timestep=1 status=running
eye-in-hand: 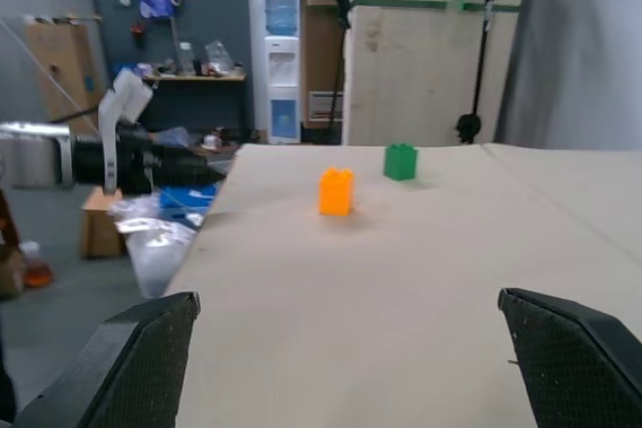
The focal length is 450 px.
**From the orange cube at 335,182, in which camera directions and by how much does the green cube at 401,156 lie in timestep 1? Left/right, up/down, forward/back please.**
right: 8.4 cm, up: 5.4 cm, forward: 11.1 cm

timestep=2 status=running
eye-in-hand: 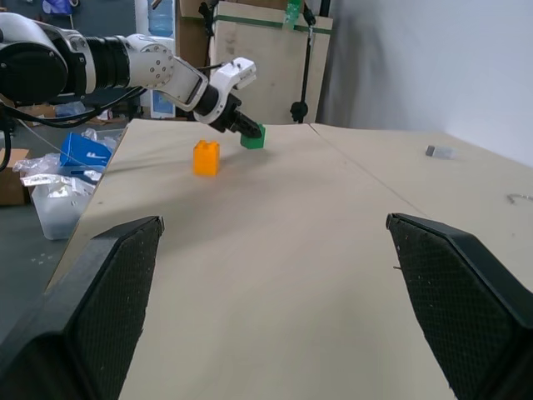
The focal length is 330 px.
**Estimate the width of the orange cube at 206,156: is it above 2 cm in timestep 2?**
yes

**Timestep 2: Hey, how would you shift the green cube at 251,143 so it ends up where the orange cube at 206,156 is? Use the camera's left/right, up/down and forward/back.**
left: 5.7 cm, down: 3.8 cm, back: 12.7 cm

